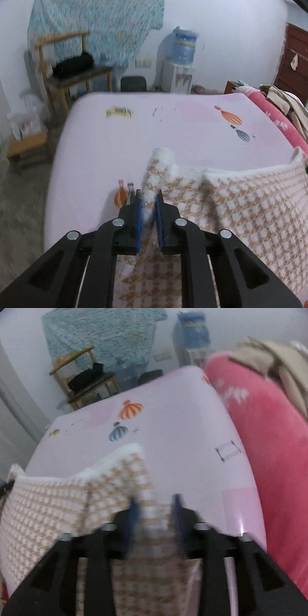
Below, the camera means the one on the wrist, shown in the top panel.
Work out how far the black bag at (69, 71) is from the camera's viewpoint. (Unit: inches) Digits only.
27
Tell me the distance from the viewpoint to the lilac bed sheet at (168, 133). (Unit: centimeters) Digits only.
28
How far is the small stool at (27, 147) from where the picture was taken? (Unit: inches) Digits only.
22
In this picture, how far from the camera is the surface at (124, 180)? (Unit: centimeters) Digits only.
19
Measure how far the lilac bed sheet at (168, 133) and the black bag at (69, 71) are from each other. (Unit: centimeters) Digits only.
81
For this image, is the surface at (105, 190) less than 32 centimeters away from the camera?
Yes
